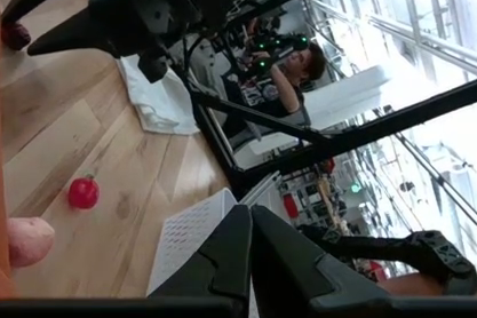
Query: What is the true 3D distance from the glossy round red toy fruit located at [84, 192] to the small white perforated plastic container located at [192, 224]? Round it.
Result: ~14 cm
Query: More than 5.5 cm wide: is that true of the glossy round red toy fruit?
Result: no
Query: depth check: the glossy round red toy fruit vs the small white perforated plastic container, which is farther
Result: the small white perforated plastic container
